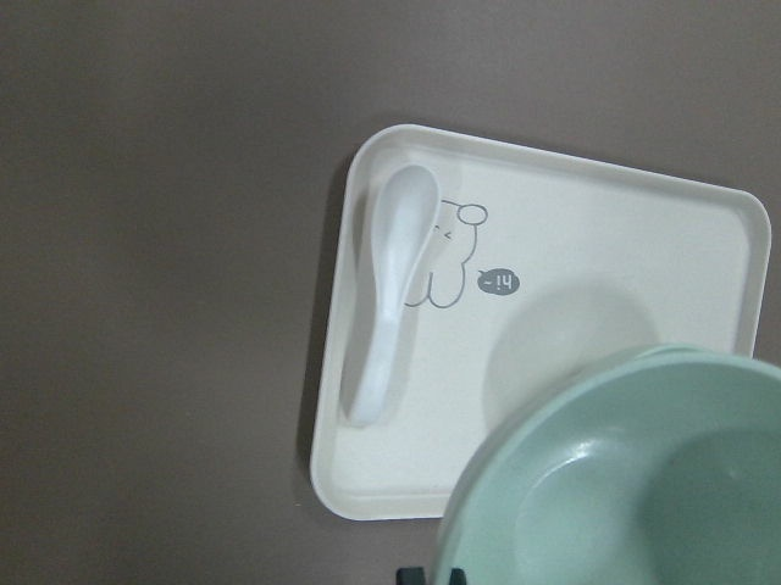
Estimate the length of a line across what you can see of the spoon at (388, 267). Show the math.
True size ≈ 13.9 cm
Edge pixels: (348, 413), (417, 166)
Size in the image = √((417 - 348)² + (413 - 166)²) = 256 px
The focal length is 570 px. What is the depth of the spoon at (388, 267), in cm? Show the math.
Depth = focal length · true size / size in the image = 570 · 13.9 / 256 = 30.9 cm
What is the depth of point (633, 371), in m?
0.177
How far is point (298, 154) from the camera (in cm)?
29.8
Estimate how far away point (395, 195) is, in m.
0.298
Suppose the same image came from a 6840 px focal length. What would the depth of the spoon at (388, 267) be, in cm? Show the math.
Depth = focal length · true size / size in the image = 6840 · 13.9 / 256 = 371.4 cm
